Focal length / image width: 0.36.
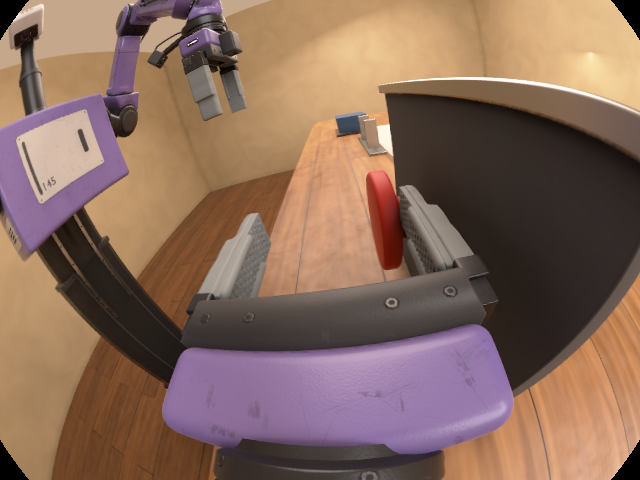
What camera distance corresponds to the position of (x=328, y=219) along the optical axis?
502 mm

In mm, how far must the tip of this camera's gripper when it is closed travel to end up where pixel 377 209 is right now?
33

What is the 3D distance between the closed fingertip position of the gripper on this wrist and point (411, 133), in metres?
0.128

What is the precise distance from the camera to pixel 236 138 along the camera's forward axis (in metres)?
2.985

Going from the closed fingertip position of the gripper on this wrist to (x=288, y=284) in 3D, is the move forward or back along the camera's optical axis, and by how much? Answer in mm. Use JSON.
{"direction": "forward", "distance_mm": 212}

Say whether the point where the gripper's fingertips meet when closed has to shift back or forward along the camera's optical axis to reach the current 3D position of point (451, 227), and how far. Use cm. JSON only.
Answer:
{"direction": "back", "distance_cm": 6.0}

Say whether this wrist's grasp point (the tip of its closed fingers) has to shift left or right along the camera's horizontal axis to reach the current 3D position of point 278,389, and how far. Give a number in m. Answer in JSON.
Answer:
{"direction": "left", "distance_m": 0.017}

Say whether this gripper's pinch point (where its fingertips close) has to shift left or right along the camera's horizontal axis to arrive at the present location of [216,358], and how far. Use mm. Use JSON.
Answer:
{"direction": "left", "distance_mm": 37}

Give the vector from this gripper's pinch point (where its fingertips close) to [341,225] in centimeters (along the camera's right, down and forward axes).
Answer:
(3.7, -1.4, 31.8)

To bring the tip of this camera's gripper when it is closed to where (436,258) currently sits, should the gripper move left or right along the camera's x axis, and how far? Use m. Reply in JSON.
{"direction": "right", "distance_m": 0.039}

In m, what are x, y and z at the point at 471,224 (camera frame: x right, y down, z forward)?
(0.094, -0.010, 0.119)

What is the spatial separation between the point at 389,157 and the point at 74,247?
3.443 ft

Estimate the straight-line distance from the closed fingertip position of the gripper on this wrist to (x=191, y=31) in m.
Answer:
0.334

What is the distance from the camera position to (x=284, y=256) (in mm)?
428

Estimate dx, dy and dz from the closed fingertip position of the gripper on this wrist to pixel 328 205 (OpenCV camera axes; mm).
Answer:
(14, -69, 403)

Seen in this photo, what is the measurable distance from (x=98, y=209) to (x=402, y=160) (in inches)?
99.05

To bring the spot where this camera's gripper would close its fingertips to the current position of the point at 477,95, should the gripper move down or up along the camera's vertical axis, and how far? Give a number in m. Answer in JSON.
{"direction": "up", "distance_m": 0.049}

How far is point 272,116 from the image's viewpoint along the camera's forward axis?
9.204ft

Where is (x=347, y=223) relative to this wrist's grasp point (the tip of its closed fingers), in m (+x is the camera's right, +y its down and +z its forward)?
(0.050, -0.019, 0.319)

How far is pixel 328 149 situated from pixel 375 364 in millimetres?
1085
